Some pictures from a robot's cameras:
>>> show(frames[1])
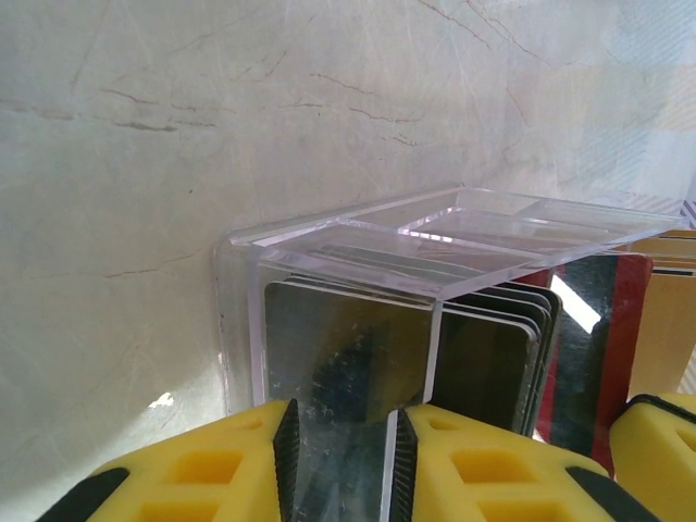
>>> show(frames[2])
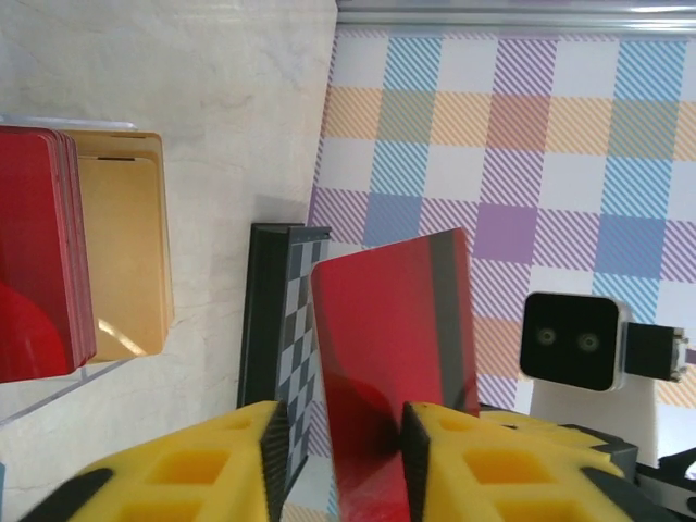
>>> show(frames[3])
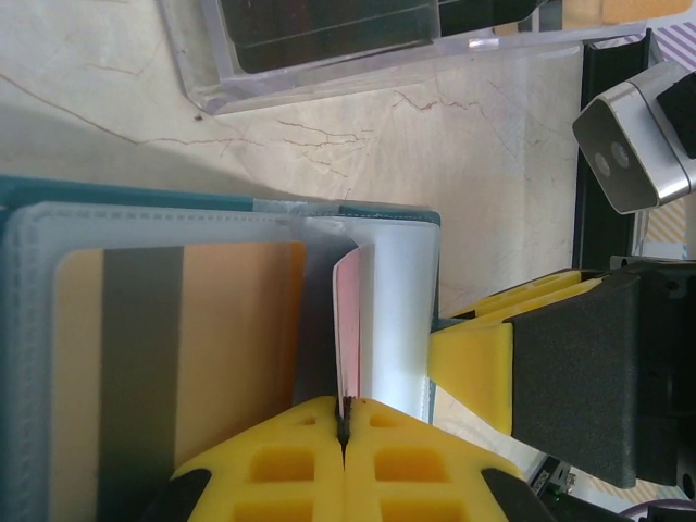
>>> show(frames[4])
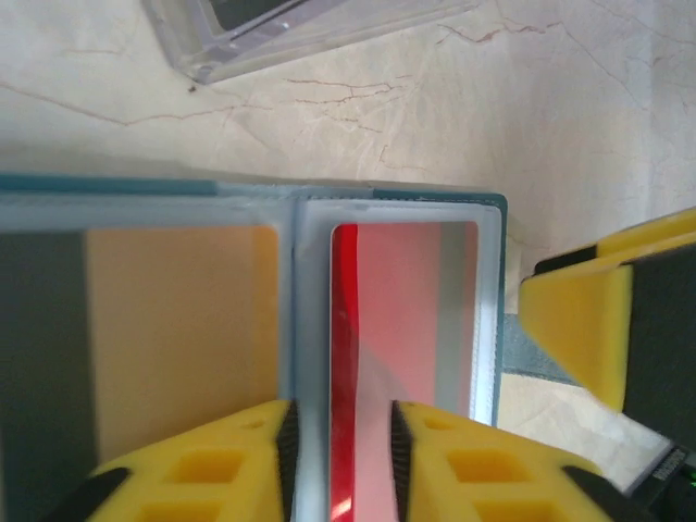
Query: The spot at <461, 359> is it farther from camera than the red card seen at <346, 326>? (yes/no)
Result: yes
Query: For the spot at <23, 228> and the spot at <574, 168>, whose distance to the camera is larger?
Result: spot at <574, 168>
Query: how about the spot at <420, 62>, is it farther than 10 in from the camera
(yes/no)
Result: no
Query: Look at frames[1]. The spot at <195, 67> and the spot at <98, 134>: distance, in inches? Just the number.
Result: 0.8
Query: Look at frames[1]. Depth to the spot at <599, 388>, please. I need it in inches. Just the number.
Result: 4.2
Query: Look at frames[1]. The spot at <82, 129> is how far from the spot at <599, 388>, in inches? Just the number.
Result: 5.0
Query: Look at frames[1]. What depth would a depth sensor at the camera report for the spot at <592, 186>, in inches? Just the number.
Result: 9.9
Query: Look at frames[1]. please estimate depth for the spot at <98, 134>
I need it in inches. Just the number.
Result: 2.8
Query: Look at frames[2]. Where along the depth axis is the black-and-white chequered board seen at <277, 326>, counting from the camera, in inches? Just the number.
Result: 17.9
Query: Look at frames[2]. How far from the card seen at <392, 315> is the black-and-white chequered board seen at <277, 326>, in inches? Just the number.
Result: 14.3
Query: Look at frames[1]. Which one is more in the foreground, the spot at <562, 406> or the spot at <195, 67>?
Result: spot at <195, 67>
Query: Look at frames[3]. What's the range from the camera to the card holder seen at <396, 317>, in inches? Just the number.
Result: 5.4
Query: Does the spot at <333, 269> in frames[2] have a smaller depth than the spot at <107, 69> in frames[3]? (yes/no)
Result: no
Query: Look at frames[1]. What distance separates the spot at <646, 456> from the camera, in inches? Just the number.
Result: 3.9
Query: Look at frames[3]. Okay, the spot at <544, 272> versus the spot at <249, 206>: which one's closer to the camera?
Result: spot at <249, 206>
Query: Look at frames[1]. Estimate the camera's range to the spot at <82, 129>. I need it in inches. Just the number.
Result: 2.7
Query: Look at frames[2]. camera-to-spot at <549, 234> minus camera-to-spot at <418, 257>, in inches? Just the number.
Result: 21.1
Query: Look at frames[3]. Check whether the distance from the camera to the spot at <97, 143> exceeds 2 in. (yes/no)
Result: yes
